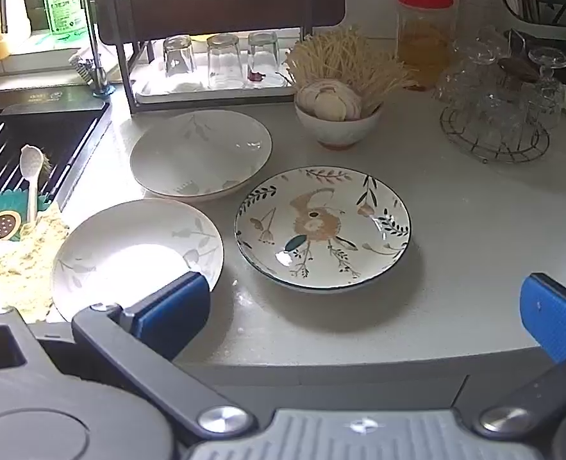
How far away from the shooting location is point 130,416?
0.212 feet

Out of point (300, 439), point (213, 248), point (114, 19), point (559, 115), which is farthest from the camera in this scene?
point (559, 115)

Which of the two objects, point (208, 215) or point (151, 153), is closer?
point (208, 215)

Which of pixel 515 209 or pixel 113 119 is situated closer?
pixel 515 209

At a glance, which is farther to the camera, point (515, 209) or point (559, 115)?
point (559, 115)

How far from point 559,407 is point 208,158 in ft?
1.981

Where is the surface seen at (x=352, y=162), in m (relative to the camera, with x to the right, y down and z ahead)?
(0.090, -0.089, 0.622)

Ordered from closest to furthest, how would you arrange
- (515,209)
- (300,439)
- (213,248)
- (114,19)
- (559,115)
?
1. (300,439)
2. (213,248)
3. (515,209)
4. (114,19)
5. (559,115)

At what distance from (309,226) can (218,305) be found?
13.7cm

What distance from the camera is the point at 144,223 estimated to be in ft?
1.738

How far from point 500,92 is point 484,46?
71mm

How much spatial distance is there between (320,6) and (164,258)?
1.499 feet

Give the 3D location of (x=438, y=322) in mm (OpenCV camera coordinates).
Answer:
(145, 91, 438)

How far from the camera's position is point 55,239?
538mm

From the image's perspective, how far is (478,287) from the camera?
46.3 cm

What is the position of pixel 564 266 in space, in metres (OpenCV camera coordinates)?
(0.310, 0.050, 0.470)

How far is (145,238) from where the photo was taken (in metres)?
0.527

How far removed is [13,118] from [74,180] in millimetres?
292

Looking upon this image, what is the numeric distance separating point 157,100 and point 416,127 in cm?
40.5

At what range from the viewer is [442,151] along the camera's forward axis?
0.629m

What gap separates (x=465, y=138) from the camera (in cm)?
63.3

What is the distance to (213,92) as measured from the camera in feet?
2.374

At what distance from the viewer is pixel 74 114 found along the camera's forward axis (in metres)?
0.762
